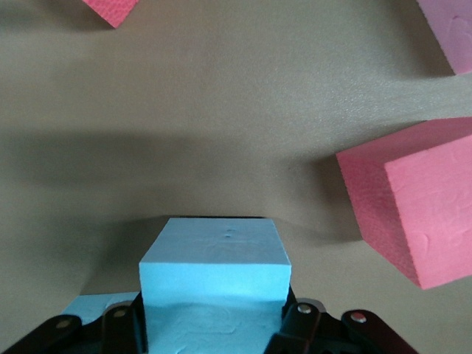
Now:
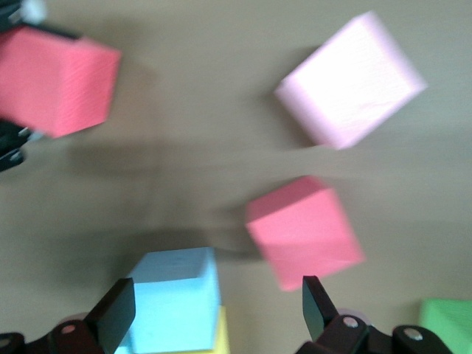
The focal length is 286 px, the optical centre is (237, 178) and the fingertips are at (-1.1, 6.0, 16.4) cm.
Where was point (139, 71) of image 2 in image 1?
out of view
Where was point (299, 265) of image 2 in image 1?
[453, 245]
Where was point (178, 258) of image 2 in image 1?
[227, 230]
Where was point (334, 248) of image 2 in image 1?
out of view
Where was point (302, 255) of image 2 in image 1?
[461, 229]
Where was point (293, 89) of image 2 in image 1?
out of view
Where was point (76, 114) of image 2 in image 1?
out of view
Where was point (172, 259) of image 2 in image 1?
[219, 232]
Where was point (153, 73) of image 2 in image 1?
out of view
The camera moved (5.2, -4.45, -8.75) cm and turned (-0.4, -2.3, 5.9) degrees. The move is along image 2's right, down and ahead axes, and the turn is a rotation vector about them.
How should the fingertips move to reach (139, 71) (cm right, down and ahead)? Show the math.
In image 1: out of view, so can't triangulate
Depth by eye ≈ 24.2 cm
Right of the camera = (x - centre x) × depth / focal length = (139 - 237) × 24.2 / 286 = -8.3 cm
Down from the camera = (y - centre y) × depth / focal length = (71 - 178) × 24.2 / 286 = -9.1 cm
Offset = (right, down, depth) - fingertips = (-8.3, -9.1, 24.2) - (-1.1, 6.0, 16.4) = (-7.2, -15.1, 7.8) cm
Is that point where the fingertips would close? no
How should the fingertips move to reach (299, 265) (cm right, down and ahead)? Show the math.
In image 1: (453, 245)
Lens distortion: small
Corrected for the turn = (453, 245) rotated by (0.4, 2.3, -5.9) degrees = (477, 221)
Parallax in x = 477 - 299 = 178 px
Pixels from centre = 477 - 237 = 240 px
Depth = (focal length × move right - pixels from centre × move ahead) / parallax = (286 × 5.2 - 240 × (-8.75)) / 178 = (1487.2 - (-2100)) / 178 = 3587.2 / 178 = 20.2 cm
Right of the camera = (x - centre x) × depth / focal length = (299 - 237) × 20.2 / 286 = 4.4 cm
Down from the camera = (y - centre y) × depth / focal length = (265 - 178) × 20.2 / 286 = 6.1 cm
Offset = (right, down, depth) - fingertips = (4.4, 6.1, 20.2) - (-1.1, 6.0, 16.4) = (5.5, 0.1, 3.8) cm
Is that point where the fingertips would close? no
